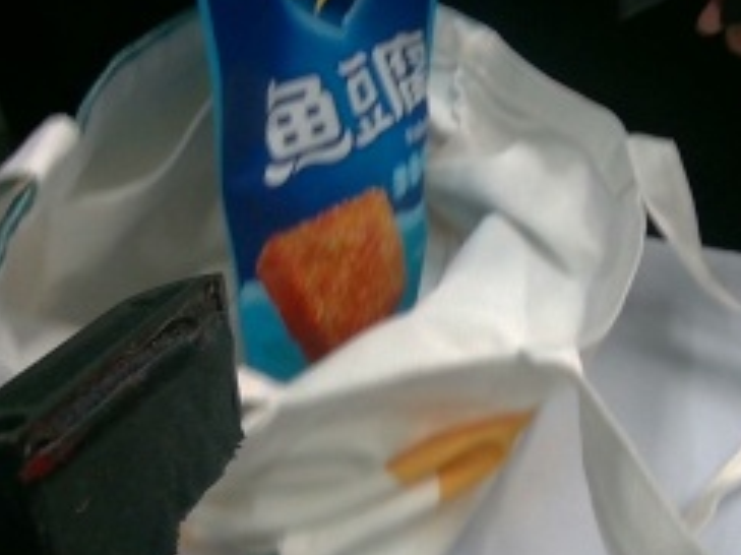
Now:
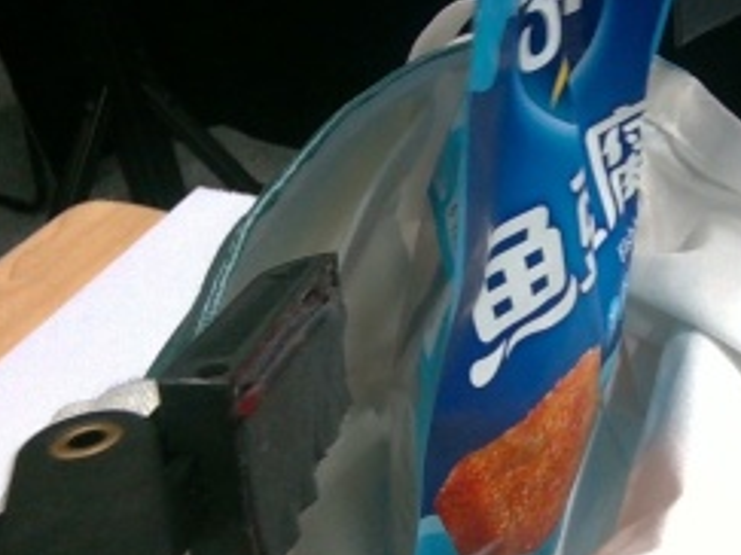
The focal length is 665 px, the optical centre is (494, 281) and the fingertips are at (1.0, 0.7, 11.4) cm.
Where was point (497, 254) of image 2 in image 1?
[283, 102]
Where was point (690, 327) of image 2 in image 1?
[490, 211]
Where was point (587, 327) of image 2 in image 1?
[370, 172]
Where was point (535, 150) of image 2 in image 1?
[305, 42]
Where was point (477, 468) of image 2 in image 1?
[285, 249]
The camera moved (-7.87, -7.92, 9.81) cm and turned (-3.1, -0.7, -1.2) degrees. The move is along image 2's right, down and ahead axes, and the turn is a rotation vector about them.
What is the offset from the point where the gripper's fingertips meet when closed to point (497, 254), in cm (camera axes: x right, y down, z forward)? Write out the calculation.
Same point in image 1: (283, 102)
Lens distortion: small
Corrected for the turn = (283, 102) rotated by (3.1, 0.7, 1.2) degrees = (293, 59)
Disparity in x = 293 - 497 = -204 px
Pixels from centre = 293 - 494 = -201 px
Depth = (focal length * move right - pixels from centre * move ahead) / disparity = (665 * (-7.87) - (-201) * 9.81) / (-204) = (-5233.55 - (-1971.81)) / (-204) = -3261.74 / (-204) = 16.0 cm
Right of the camera = (x - centre x) * depth / focal length = (497 - 494) * 16.0 / 665 = 0.1 cm
Down from the camera = (y - centre y) * depth / focal length = (254 - 281) * 16.0 / 665 = -0.6 cm
From the fingertips = (right, down, depth) - fingertips = (0.1, -0.6, 16.0) - (1.0, 0.7, 11.4) = (-0.9, -1.3, 4.6) cm
Is that point where the fingertips would close? no
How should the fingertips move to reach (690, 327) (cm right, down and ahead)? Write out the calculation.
Same point in image 1: (490, 211)
Lens distortion: small
Corrected for the turn = (490, 211) rotated by (3.1, 0.7, 1.2) degrees = (500, 174)
Disparity in x = 500 - 690 = -190 px
Pixels from centre = 500 - 494 = 6 px
Depth = (focal length * move right - pixels from centre * move ahead) / disparity = (665 * (-7.87) - 6 * 9.81) / (-190) = (-5233.55 - 58.86) / (-190) = -5292.41 / (-190) = 27.9 cm
Right of the camera = (x - centre x) * depth / focal length = (690 - 494) * 27.9 / 665 = 8.2 cm
Down from the camera = (y - centre y) * depth / focal length = (327 - 281) * 27.9 / 665 = 1.9 cm
From the fingertips = (right, down, depth) - fingertips = (8.2, 1.9, 27.9) - (1.0, 0.7, 11.4) = (7.2, 1.2, 16.5) cm
Is that point where the fingertips would close? no
